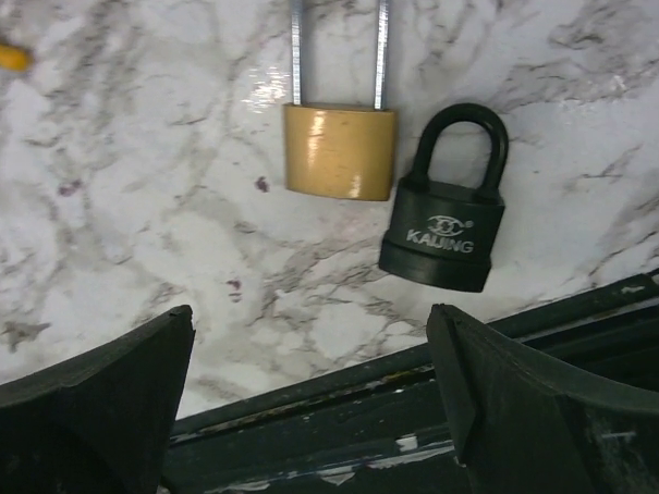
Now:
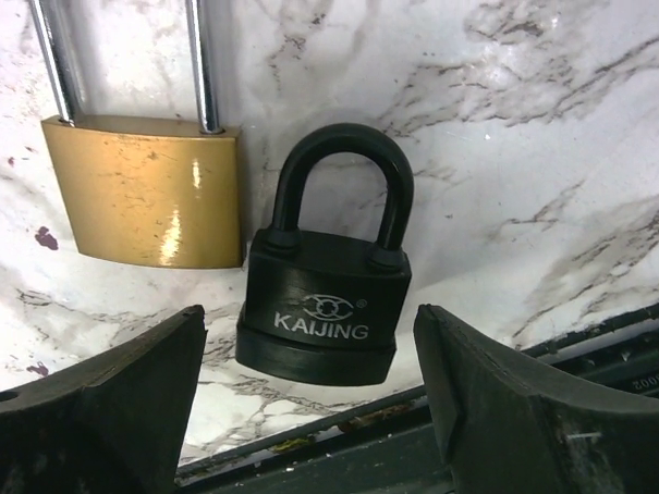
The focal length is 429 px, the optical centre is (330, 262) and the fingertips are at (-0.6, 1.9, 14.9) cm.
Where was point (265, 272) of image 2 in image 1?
[403, 200]
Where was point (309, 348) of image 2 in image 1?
[430, 257]
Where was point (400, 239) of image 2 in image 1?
[497, 183]
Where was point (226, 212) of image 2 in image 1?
[383, 161]
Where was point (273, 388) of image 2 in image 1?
[395, 310]
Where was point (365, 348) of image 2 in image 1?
[470, 261]
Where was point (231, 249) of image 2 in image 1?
[382, 189]
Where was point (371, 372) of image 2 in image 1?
[473, 281]
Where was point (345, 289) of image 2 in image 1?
[457, 212]
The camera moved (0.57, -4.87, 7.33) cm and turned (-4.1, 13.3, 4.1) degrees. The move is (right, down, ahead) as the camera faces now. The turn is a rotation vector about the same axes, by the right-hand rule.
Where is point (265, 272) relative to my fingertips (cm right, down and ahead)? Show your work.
In image 1: (403, 200)
Lens distortion: small
Corrected for the turn = (403, 200) rotated by (4.1, -13.3, -4.1) degrees = (297, 168)
Parallax in y = 168 - 272 = -104 px
Pixels from centre = 168 - 262 = -94 px
Depth = (focal length * move down - pixels from centre * move ahead) / parallax = (429 * (-4.87) - (-94) * 7.33) / (-104) = (-2089.23 - (-689.02)) / (-104) = -1400.21 / (-104) = 13.5 cm
Right of the camera = (x - centre x) * depth / focal length = (265 - 330) * 13.5 / 429 = -2.0 cm
Down from the camera = (y - centre y) * depth / focal length = (272 - 262) * 13.5 / 429 = 0.3 cm
From the fingertips = (right, down, depth) - fingertips = (-2.0, 0.3, 13.5) - (-0.6, 1.9, 14.9) = (-1.4, -1.6, -1.4) cm
If I closed now, would that point be between the fingertips? no
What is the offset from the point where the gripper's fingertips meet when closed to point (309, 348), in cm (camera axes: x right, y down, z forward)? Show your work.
In image 1: (430, 257)
Lens distortion: small
Corrected for the turn = (430, 257) rotated by (4.1, -13.3, -4.1) degrees = (327, 223)
Parallax in y = 223 - 348 = -125 px
Pixels from centre = 223 - 262 = -39 px
Depth = (focal length * move down - pixels from centre * move ahead) / parallax = (429 * (-4.87) - (-39) * 7.33) / (-125) = (-2089.23 - (-285.87)) / (-125) = -1803.36 / (-125) = 14.4 cm
Right of the camera = (x - centre x) * depth / focal length = (309 - 330) * 14.4 / 429 = -0.7 cm
Down from the camera = (y - centre y) * depth / focal length = (348 - 262) * 14.4 / 429 = 2.9 cm
From the fingertips = (right, down, depth) - fingertips = (-0.7, 2.9, 14.4) - (-0.6, 1.9, 14.9) = (-0.1, 1.0, -0.5) cm
If I closed now, would that point be between the fingertips? yes
